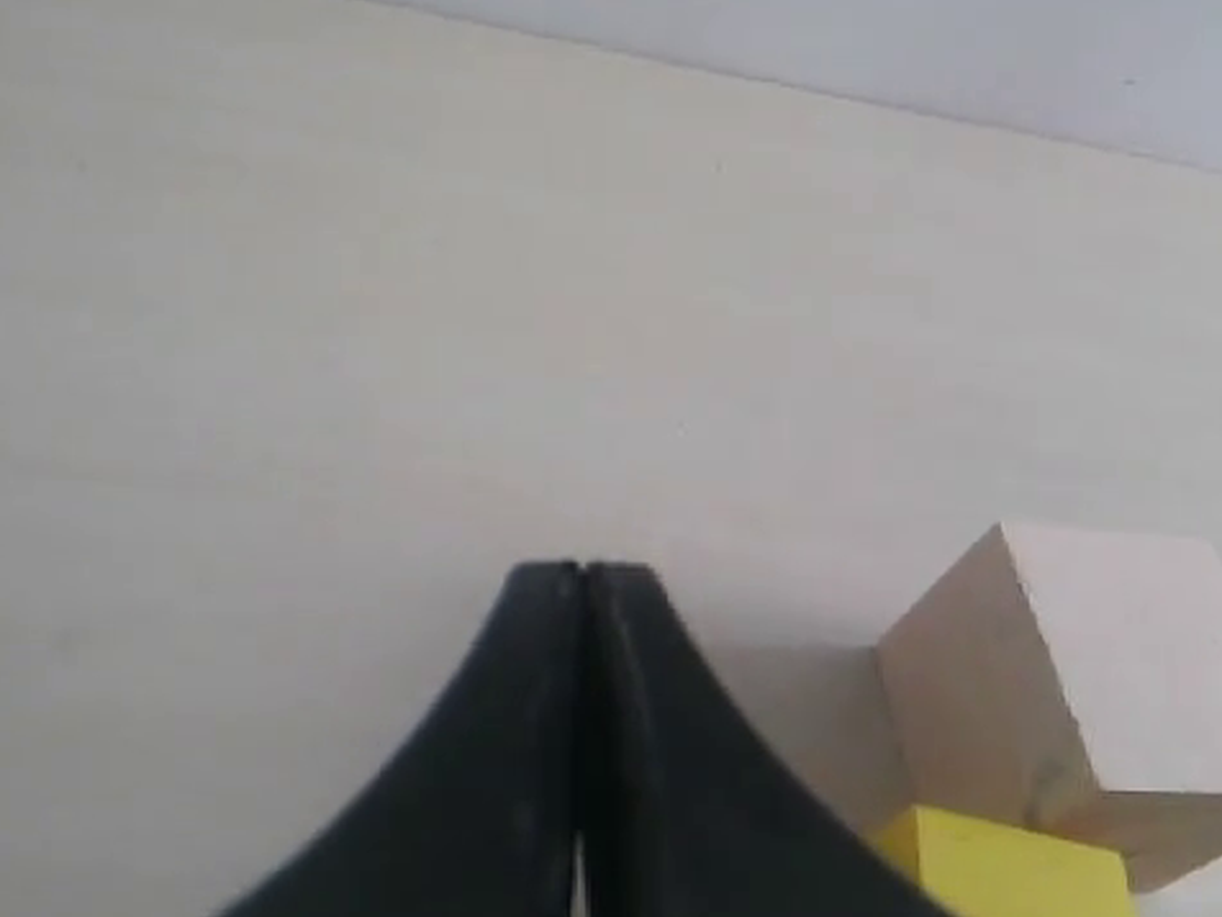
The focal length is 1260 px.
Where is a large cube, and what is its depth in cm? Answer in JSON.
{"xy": [1084, 684], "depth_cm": 33.8}
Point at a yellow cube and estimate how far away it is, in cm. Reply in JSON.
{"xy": [1051, 897], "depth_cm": 31.5}
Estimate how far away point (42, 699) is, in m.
0.330
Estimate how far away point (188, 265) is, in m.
0.444
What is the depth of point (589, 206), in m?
0.534
